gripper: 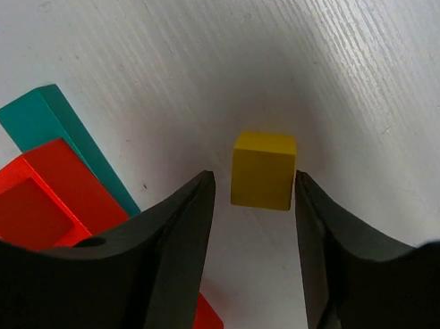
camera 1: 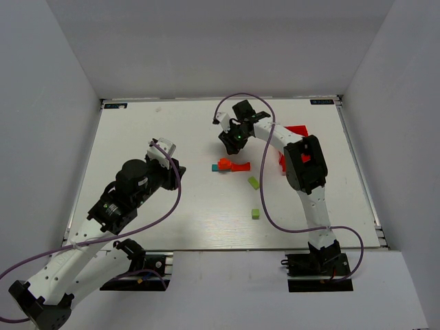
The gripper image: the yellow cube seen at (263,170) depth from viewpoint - 13.9 cm
